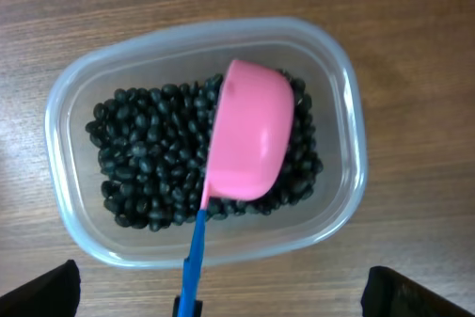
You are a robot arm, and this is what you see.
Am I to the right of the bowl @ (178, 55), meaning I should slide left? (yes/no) yes
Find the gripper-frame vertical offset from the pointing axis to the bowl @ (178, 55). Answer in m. 0.059 up
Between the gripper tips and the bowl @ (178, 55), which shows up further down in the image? the gripper tips
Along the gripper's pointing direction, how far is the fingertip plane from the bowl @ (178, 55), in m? 0.094
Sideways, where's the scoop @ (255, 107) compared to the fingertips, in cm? 1.3 right
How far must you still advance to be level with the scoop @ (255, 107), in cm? 6.4
